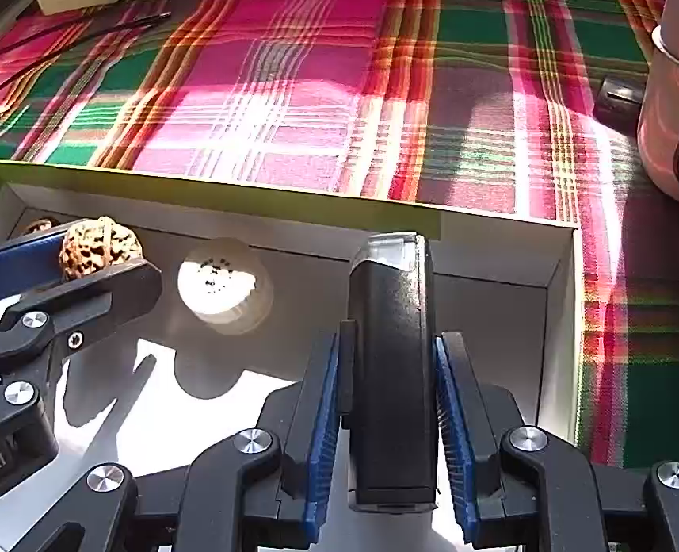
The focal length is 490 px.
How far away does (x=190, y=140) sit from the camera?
20.9 cm

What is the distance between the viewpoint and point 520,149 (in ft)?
0.585

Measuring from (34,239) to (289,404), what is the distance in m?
0.111

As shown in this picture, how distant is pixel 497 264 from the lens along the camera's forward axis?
0.139 metres

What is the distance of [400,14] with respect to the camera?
0.238 meters

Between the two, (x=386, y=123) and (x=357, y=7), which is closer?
(x=386, y=123)

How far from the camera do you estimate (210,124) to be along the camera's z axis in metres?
0.213

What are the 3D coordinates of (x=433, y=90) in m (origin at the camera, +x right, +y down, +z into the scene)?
(0.041, -0.082, 0.201)

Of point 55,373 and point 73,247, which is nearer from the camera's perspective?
point 55,373

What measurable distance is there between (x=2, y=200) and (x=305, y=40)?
17.5 centimetres

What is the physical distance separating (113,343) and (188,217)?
5.4 centimetres

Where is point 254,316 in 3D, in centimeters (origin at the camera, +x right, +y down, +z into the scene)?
(-2.7, 1.3, 15.2)

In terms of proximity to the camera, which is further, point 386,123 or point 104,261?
point 386,123

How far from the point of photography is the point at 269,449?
7.9 cm

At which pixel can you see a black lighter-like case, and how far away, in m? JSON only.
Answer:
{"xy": [391, 367], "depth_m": 0.107}

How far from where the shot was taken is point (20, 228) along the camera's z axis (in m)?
0.201

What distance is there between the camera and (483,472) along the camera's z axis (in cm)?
7.2

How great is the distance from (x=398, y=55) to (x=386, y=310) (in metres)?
0.154
